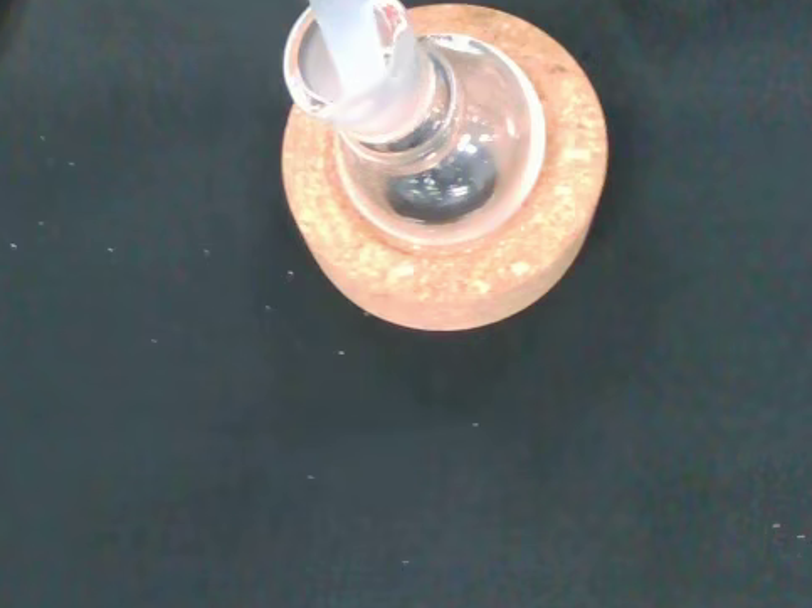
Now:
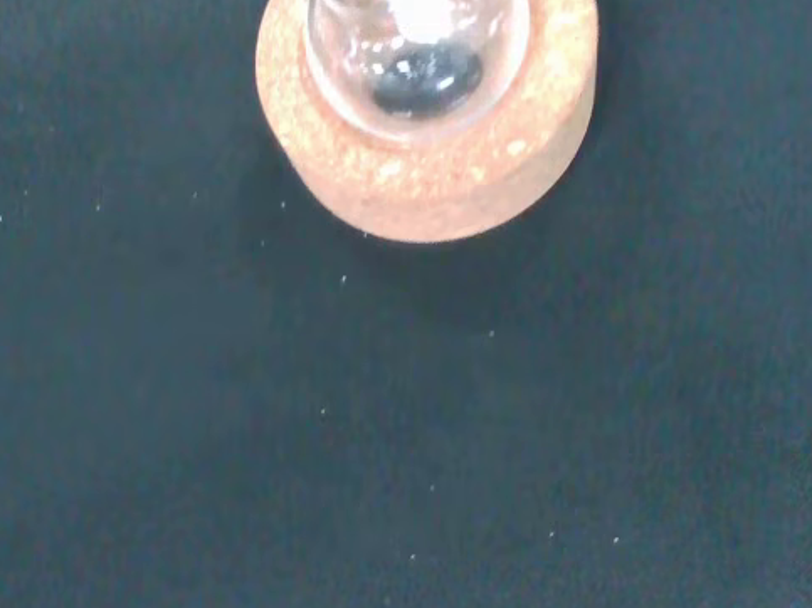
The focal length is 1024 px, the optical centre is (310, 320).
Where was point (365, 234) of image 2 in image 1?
[368, 313]
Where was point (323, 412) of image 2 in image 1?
[313, 480]
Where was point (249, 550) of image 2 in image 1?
[232, 602]
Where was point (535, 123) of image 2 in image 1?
[540, 248]
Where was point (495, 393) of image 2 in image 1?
[474, 482]
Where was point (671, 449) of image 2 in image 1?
[630, 554]
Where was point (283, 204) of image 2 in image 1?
[292, 272]
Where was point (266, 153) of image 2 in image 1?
[280, 220]
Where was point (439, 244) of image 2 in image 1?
[438, 332]
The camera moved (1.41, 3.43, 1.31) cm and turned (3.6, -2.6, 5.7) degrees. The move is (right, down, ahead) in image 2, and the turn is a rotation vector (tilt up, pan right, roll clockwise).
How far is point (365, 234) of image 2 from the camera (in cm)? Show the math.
Match in image 1: (368, 313)
Lens distortion: small
Corrected for the turn = (368, 313) rotated by (-3.6, 2.6, -5.7) degrees = (417, 369)
Shift in y = 369 - 234 = 135 px
Pixels from centre = 369 - 320 = 49 px
Depth = (focal length × move down - pixels from centre × move ahead) / shift = (1024 × 3.43 - 49 × 1.31) / 135 = (3512.32 - 64.19) / 135 = 3448.13 / 135 = 25.5 cm
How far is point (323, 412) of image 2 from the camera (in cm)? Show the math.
Match in image 1: (313, 480)
Lens distortion: small
Corrected for the turn = (313, 480) rotated by (-3.6, 2.6, -5.7) degrees = (379, 543)
Shift in y = 543 - 412 = 131 px
Pixels from centre = 543 - 320 = 223 px
Depth = (focal length × move down - pixels from centre × move ahead) / shift = (1024 × 3.43 - 223 × 1.31) / 131 = (3512.32 - 292.13) / 131 = 3220.19 / 131 = 24.6 cm
